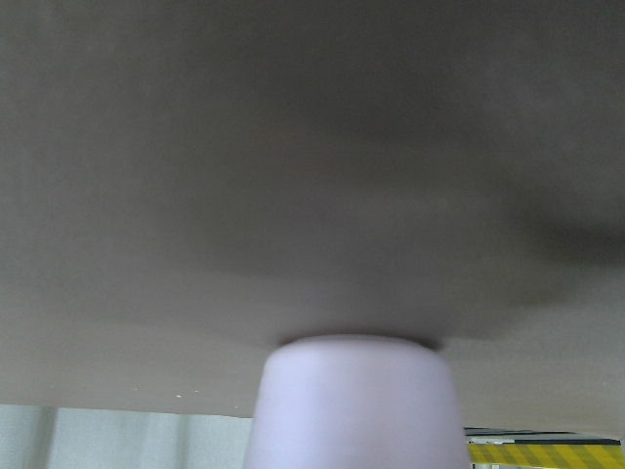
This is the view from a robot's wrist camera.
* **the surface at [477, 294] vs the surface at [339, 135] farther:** the surface at [477, 294]
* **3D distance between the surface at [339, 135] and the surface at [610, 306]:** 0.077m
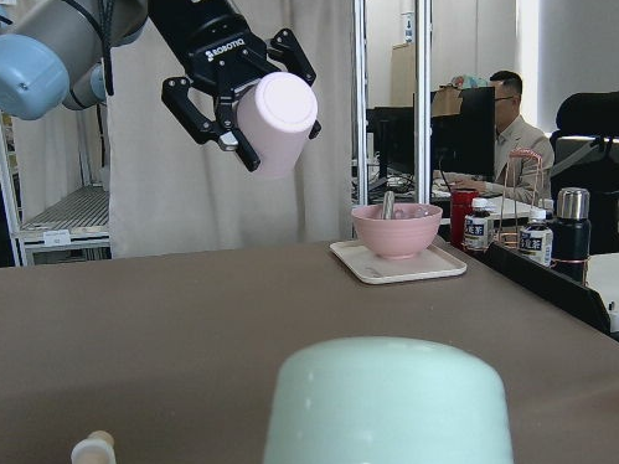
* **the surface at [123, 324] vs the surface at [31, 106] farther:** the surface at [123, 324]
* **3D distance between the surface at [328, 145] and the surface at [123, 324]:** 1.153m
